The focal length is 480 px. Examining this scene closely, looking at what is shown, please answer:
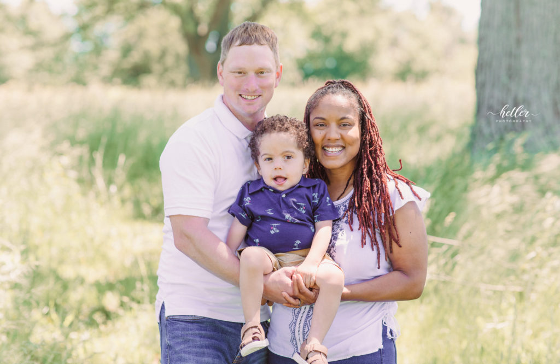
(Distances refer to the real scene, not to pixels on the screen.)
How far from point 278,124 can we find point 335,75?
3505cm

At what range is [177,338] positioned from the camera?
7.11 ft

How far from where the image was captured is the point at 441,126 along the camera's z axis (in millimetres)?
7121

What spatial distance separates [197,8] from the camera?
1972cm

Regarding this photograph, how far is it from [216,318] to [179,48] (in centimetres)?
2897

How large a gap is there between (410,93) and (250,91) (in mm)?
7095

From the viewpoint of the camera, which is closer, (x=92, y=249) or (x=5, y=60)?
(x=92, y=249)

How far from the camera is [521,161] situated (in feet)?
15.3

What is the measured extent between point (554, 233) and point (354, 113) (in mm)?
2303

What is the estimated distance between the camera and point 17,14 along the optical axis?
1219 inches

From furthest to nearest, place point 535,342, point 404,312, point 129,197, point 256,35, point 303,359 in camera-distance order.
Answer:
1. point 129,197
2. point 404,312
3. point 535,342
4. point 256,35
5. point 303,359

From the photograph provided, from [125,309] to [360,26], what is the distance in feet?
67.4

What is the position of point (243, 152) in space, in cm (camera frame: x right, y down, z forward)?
(-18, -15, 236)

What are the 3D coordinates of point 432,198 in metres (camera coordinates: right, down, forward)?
(1.42, 0.15, 4.43)

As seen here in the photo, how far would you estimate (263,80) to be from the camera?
94.0 inches

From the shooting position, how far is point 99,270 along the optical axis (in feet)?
14.4

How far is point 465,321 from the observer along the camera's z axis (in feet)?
10.4

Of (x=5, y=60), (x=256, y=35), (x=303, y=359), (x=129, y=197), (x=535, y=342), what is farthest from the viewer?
(x=5, y=60)

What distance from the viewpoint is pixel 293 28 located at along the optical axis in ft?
73.7

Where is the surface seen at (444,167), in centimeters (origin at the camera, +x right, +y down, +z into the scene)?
(171, -15, 497)

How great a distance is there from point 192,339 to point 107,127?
17.7 feet

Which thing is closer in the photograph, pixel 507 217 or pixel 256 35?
pixel 256 35
